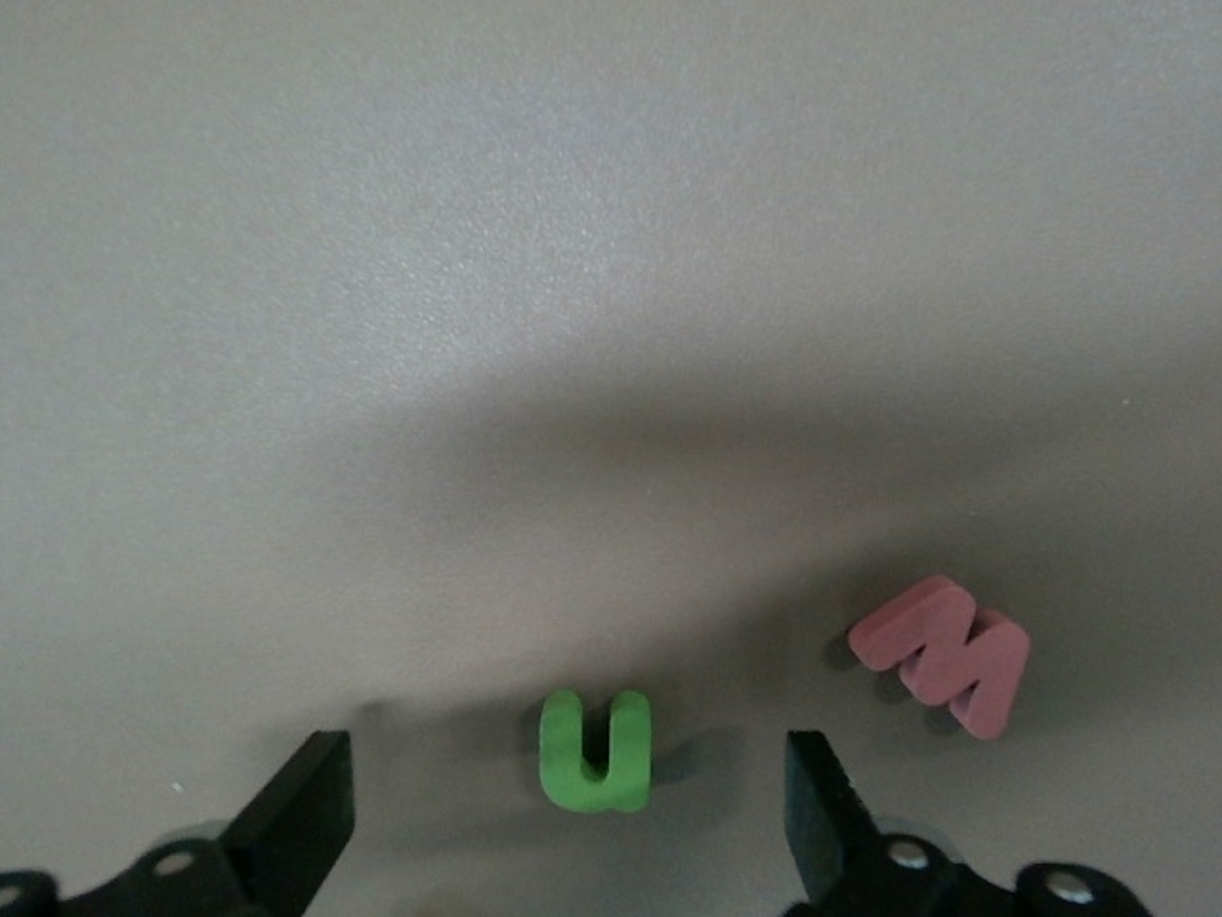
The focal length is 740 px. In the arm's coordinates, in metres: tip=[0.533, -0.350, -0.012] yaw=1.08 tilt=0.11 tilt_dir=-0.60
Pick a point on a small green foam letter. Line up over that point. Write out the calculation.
Small green foam letter: at (631, 761)
Spot straight below the gripper: (570, 746)
Error right in the picture ≈ 0.014 m
Error up in the picture ≈ 0.002 m
Picture right, in the arm's axes = (cos(yaw), sin(yaw)) = (cos(1.08), sin(1.08)) = (0.471, 0.882)
Picture up, in the arm's axes = (-sin(yaw), cos(yaw)) = (-0.882, 0.471)
Move = error right · picture right + error up · picture up = 0.014 · (0.471, 0.882) + 0.002 · (-0.882, 0.471) = (0.005, 0.013) m
Target = tip + move = (0.533, -0.350) + (0.005, 0.013) = (0.538, -0.337) m
Length of the move = √(0.005² + 0.013²) = 0.014 m
Lined up already (within 0.02 m)? 0.014 < 0.02, so yes
